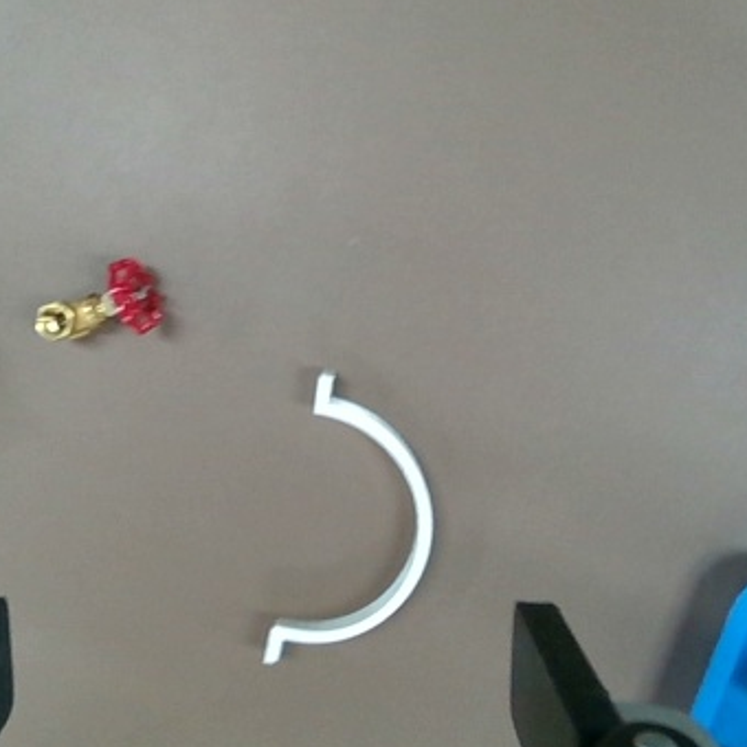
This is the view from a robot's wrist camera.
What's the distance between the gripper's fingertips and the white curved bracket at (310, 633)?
About 0.426 m
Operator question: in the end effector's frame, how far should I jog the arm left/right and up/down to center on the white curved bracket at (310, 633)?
0.007 m right and 0.177 m down
